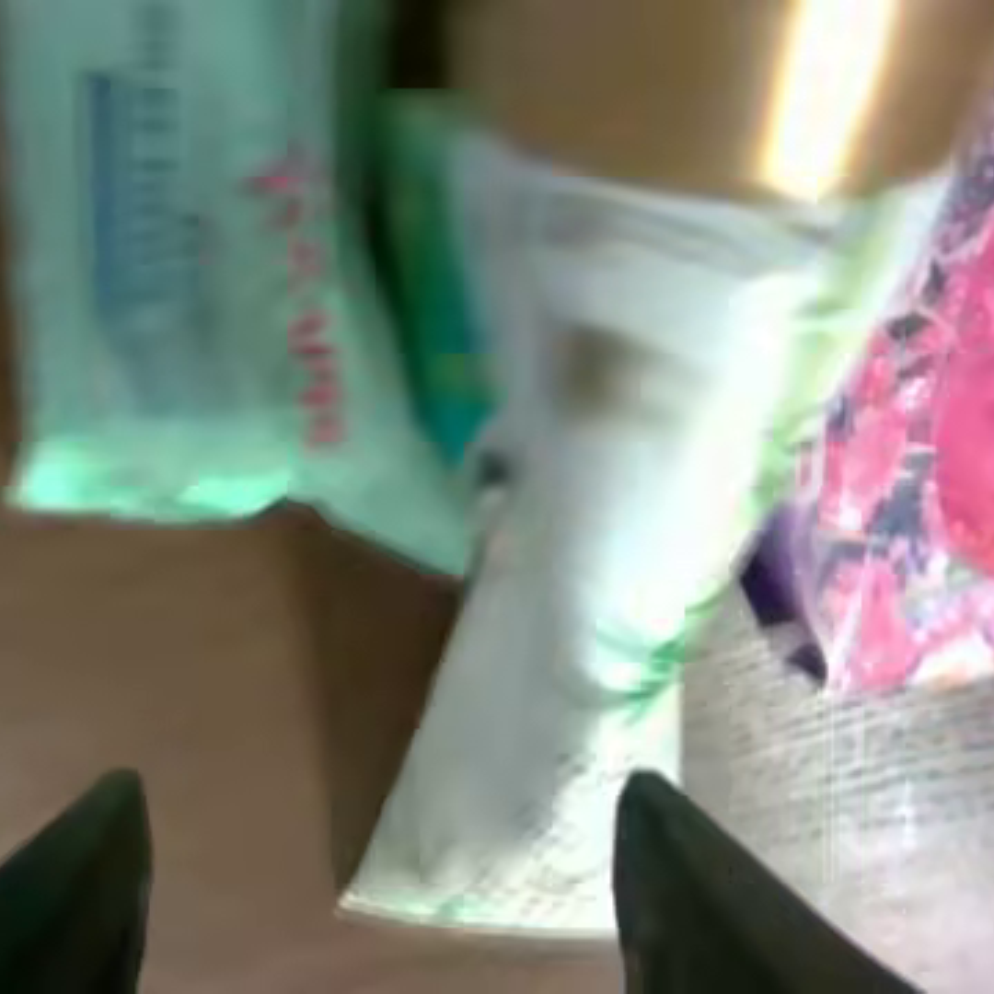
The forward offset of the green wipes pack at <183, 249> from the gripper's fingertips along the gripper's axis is 5 centimeters.
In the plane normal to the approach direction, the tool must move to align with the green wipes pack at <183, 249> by 2 centimeters left and 5 centimeters up.
